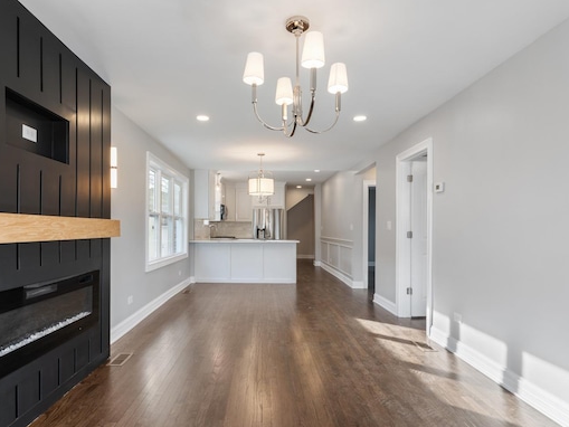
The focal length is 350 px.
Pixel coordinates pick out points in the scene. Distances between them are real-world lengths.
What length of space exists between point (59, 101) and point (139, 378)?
6.85 feet

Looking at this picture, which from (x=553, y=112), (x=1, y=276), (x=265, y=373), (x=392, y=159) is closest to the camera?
(x=1, y=276)

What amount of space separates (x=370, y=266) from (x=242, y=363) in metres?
7.99

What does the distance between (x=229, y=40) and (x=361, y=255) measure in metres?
5.31

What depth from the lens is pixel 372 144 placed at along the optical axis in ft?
17.3

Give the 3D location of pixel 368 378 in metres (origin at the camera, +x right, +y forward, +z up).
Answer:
(0.64, 2.80, -1.27)

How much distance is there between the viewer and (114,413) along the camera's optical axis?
84.9 inches

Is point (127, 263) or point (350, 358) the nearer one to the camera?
point (350, 358)

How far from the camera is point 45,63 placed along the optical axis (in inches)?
82.0

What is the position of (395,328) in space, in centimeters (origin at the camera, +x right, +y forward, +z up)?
(127, 423, -133)

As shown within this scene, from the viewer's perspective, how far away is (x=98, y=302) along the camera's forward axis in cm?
281

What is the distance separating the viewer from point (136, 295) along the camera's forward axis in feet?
13.5

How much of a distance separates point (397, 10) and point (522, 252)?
1803 millimetres

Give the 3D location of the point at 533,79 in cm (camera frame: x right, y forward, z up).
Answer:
(164, 247, 89)

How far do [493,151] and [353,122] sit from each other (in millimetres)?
1607

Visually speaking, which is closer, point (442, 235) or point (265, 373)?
point (265, 373)

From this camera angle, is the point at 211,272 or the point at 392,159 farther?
the point at 211,272

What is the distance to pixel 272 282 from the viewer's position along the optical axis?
7275 millimetres

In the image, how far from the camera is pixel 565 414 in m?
2.20

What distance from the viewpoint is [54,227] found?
2031 millimetres

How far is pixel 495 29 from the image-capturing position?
2273 mm

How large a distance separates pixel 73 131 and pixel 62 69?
16.0 inches

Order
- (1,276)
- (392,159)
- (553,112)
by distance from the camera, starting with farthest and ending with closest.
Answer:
(392,159)
(553,112)
(1,276)
